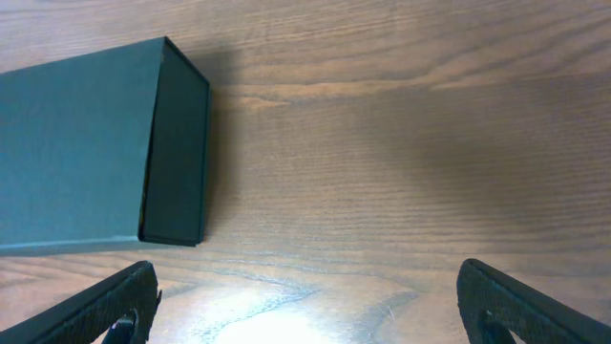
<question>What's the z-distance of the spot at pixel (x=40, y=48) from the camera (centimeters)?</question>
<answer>44.3 centimeters</answer>
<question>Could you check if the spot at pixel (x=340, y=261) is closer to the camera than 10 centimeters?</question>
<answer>no</answer>
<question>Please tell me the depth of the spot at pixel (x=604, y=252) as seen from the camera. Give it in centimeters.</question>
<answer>22.6 centimeters</answer>
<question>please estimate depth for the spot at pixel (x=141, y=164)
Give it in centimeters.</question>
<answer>23.7 centimeters</answer>
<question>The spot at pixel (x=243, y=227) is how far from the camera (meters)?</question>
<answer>0.296 meters</answer>
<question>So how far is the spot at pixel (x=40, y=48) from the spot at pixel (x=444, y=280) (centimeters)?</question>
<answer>59.1 centimeters</answer>
